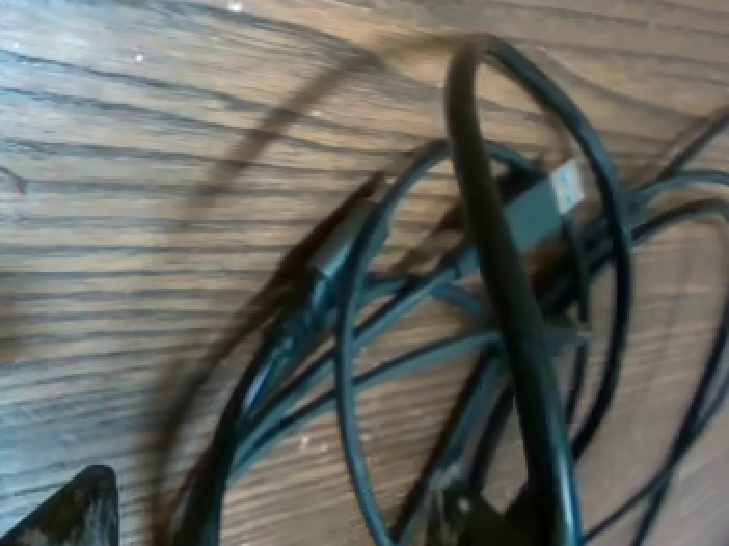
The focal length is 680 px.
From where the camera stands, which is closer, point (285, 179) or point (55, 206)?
point (55, 206)

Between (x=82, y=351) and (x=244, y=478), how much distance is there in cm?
5.2

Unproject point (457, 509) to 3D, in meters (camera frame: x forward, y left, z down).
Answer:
(0.081, -0.011, 0.028)

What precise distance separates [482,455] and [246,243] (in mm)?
115

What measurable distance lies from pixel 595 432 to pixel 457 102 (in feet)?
0.517

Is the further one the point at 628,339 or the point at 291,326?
the point at 628,339

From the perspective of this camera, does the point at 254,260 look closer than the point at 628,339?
Yes

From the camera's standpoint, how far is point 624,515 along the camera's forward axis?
297mm

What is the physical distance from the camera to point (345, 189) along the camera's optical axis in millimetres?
141

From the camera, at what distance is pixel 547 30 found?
16.8 cm

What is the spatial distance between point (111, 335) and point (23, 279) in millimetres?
19

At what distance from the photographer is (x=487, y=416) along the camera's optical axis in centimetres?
20.3

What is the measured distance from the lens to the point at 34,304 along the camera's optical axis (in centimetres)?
10.4

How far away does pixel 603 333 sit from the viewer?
0.768ft

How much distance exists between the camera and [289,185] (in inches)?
5.16

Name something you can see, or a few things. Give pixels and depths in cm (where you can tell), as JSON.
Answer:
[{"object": "silver plug", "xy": [561, 198], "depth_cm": 18.3}, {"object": "cables", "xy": [528, 308]}]

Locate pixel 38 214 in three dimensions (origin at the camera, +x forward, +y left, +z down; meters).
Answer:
(0.100, 0.051, -0.009)

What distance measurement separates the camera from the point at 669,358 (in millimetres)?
277
